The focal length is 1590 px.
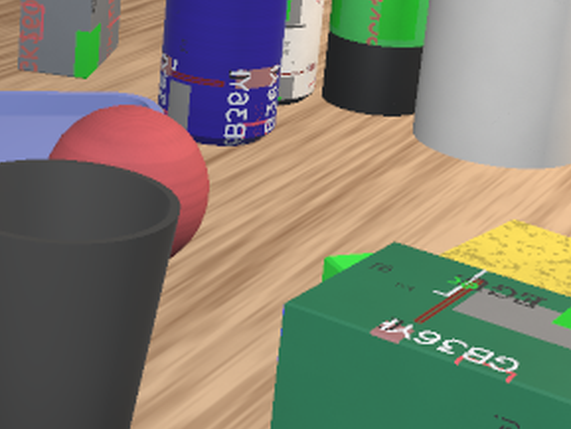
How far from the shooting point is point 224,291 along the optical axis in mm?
636

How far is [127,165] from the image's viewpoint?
607 mm

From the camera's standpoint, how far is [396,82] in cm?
87.8

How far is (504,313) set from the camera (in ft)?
1.482

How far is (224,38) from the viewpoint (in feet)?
2.559

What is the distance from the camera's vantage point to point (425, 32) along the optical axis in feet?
2.762
